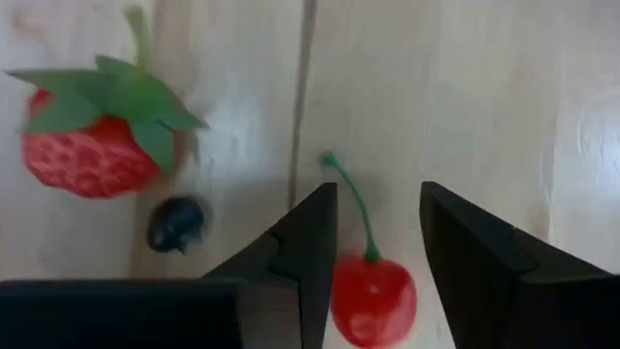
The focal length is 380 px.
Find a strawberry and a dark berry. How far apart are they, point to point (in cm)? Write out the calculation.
Strawberry: at (81, 153), depth ≈ 7.8 cm
Dark berry: at (176, 225), depth ≈ 9.7 cm
Gap in the image plane ≈ 2.3 cm
Depth gap = 9.7 - 7.8 = 1.9 cm
Total distance = sqrt(gap in the image plane^2 + depth gap^2) = sqrt(2.3^2 + 1.9^2) = 3.0 cm
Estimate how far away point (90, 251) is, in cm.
10.3
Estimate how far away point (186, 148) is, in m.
0.107
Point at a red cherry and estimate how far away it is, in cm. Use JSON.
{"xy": [373, 302], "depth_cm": 9.5}
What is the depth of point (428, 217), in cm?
9.6
